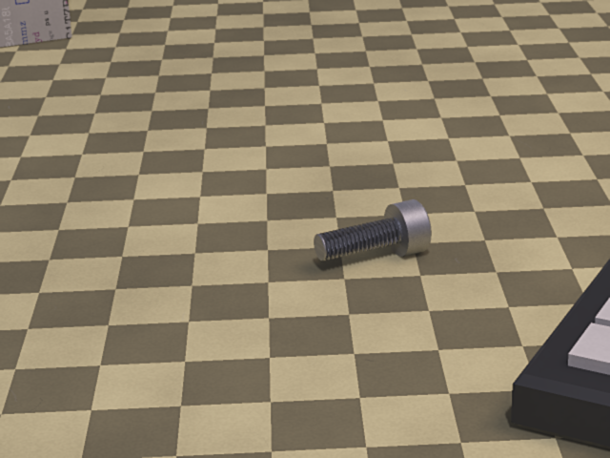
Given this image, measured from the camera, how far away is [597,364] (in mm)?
310

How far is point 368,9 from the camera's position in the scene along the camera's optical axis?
25.19 inches

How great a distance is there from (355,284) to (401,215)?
2.5 centimetres

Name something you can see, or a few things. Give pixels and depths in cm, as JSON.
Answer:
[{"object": "bolt", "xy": [392, 231], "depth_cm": 39.4}]

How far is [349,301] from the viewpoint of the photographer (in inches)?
14.83

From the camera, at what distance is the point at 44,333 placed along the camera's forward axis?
36.6 centimetres

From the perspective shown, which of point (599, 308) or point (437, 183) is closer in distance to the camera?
point (599, 308)

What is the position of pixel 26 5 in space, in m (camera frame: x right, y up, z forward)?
(-0.119, 0.095, 0.599)

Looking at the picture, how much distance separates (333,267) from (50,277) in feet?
0.261

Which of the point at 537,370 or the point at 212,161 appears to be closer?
the point at 537,370

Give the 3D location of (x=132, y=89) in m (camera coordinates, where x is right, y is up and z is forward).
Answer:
(-0.067, 0.054, 0.546)

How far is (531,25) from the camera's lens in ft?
1.993

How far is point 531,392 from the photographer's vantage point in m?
0.310

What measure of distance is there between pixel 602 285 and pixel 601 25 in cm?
28.0

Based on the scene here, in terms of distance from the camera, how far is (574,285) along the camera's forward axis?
38.0 cm

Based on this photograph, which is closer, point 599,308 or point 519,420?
point 519,420

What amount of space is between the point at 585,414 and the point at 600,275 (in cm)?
5.8

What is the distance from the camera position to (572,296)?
375mm
